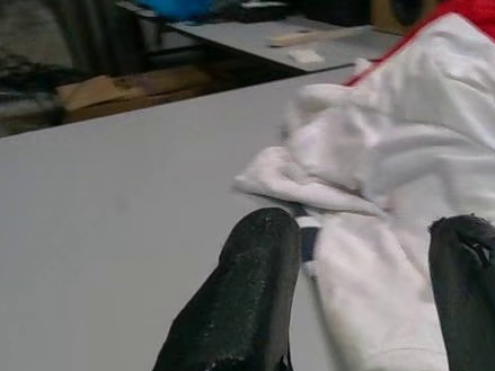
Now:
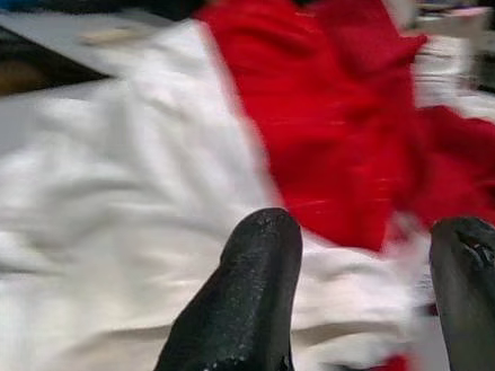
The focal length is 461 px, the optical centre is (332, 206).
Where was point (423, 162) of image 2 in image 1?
out of view
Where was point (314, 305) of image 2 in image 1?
out of view
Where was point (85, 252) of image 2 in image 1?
[408, 195]
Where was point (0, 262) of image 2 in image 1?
[326, 204]
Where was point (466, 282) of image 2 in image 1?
on the gripper
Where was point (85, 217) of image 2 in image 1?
[408, 168]
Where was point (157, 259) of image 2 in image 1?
[488, 199]
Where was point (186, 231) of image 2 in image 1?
out of view
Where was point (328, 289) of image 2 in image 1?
out of view
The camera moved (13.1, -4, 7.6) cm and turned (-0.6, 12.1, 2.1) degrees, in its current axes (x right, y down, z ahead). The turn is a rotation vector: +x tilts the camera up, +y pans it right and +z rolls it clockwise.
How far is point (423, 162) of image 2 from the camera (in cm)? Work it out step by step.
Same point in image 1: out of view, so can't triangulate
Depth ≈ 30.7 cm
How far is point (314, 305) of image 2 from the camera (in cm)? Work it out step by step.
Same point in image 1: out of view, so can't triangulate
Depth ≈ 20.8 cm
